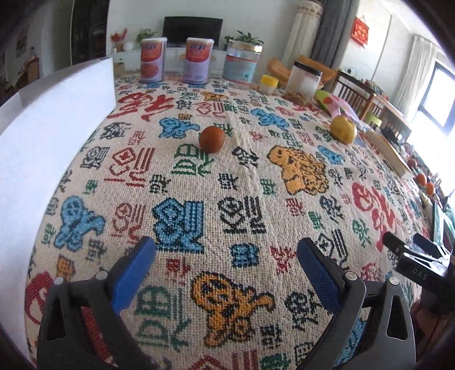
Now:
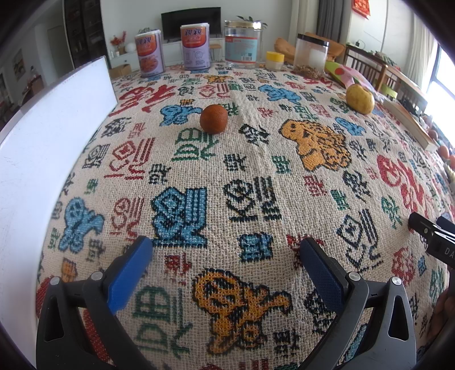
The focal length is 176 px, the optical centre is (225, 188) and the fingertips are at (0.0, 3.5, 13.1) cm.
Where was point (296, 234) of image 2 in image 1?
[278, 246]
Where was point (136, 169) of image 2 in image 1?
[137, 176]
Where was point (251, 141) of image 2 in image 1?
[242, 163]
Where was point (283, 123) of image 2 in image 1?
[271, 148]
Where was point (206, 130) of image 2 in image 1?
[204, 149]
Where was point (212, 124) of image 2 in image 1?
[210, 145]
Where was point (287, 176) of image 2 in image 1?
[272, 198]
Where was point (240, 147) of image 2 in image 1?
[233, 167]
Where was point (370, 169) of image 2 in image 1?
[345, 195]
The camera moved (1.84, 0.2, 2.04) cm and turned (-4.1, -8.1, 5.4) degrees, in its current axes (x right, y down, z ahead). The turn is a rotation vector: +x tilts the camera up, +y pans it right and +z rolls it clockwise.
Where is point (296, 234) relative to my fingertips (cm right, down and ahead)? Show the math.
In image 1: (278, 246)
Lens distortion: small
With the camera's turn undone = (278, 246) rotated by (4.1, 8.1, -5.4) degrees = (310, 229)
Parallax in x = 310 - 296 = 14 px
Pixels from centre = 310 - 225 = 85 px
Depth = (focal length * move right - pixels from centre * move ahead) / parallax = (176 * 1.84 - 85 * 2.04) / 14 = (323.84 - 173.4) / 14 = 150.44 / 14 = 10.7 cm
Right of the camera ≈ 4.8 cm
Down from the camera ≈ 3.1 cm
From the fingertips = (right, down, depth) - fingertips = (4.8, 3.1, 10.7) - (0.0, 3.5, 13.1) = (4.8, -0.4, -2.4) cm
Would closing now pinch that exact spot? maybe
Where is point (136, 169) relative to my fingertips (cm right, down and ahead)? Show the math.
In image 1: (137, 176)
Lens distortion: small
With the camera's turn undone = (137, 176) rotated by (4.1, 8.1, -5.4) degrees = (165, 171)
Parallax in x = 165 - 136 = 29 px
Pixels from centre = 165 - 225 = -60 px
Depth = (focal length * move right - pixels from centre * move ahead) / parallax = (176 * 1.84 - (-60) * 2.04) / 29 = (323.84 - (-122.4)) / 29 = 446.24 / 29 = 15.4 cm
Right of the camera ≈ -8.5 cm
Down from the camera ≈ -1.9 cm
From the fingertips = (right, down, depth) - fingertips = (-8.5, -1.9, 15.4) - (0.0, 3.5, 13.1) = (-8.5, -5.4, 2.3) cm
Would closing now pinch that exact spot? no
